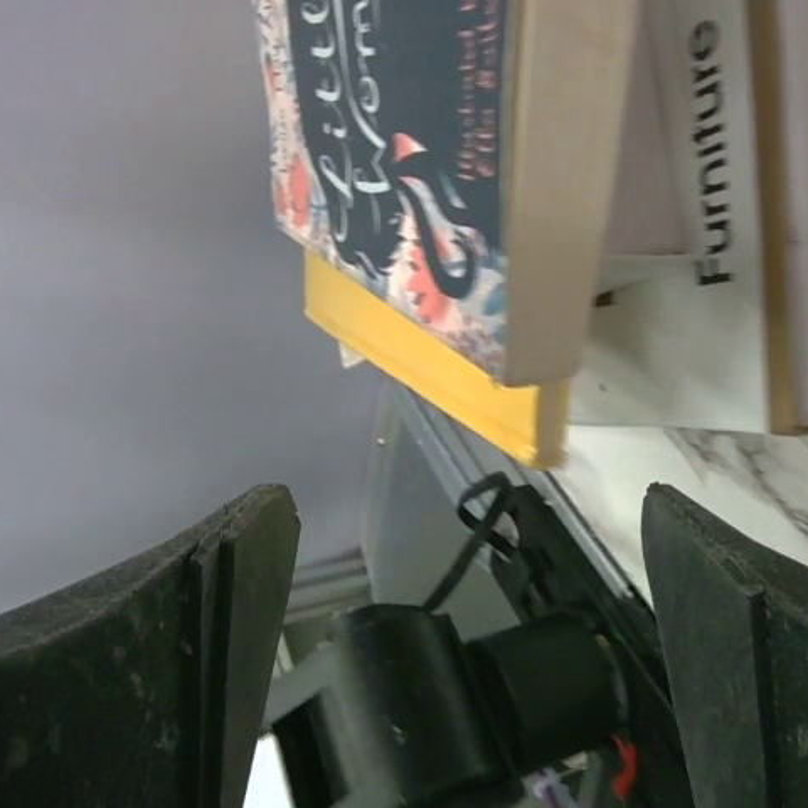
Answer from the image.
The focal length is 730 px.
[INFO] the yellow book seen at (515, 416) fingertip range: 6.0 centimeters
